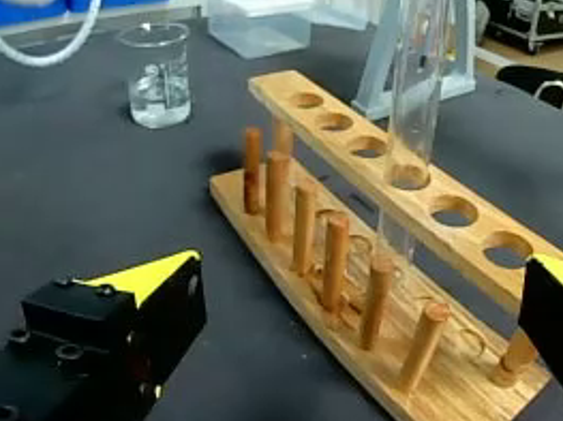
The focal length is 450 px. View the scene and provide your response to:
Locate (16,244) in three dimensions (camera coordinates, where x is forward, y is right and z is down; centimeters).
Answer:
(27.9, -18.7, 3.5)

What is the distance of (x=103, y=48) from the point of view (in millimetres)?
571

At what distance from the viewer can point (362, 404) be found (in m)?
0.203

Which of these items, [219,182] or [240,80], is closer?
[219,182]

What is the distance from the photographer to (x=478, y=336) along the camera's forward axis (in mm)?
213

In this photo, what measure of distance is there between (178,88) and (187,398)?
276 millimetres

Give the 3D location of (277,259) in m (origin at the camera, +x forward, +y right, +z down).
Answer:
(0.261, -0.003, 0.028)

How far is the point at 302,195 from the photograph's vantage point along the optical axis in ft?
0.721

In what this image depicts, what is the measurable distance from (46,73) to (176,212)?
13.27 inches

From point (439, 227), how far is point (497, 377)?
0.276 ft

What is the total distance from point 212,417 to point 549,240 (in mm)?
246

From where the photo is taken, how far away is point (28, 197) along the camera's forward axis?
1.047ft

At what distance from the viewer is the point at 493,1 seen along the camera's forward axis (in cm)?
279.6

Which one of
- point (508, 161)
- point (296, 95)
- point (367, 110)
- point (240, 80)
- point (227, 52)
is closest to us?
point (296, 95)

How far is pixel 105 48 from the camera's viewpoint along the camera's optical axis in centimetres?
57.1

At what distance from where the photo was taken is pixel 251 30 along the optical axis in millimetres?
520

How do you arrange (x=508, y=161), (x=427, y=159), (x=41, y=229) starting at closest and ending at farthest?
(x=427, y=159) < (x=41, y=229) < (x=508, y=161)

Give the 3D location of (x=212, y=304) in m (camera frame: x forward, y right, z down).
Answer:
(0.254, -0.040, 0.055)

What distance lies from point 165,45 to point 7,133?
19.6 cm

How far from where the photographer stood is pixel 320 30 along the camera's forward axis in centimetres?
63.2

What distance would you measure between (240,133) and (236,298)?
0.185 m

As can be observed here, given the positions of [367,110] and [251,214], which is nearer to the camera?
[251,214]

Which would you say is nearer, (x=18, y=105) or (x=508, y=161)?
(x=508, y=161)
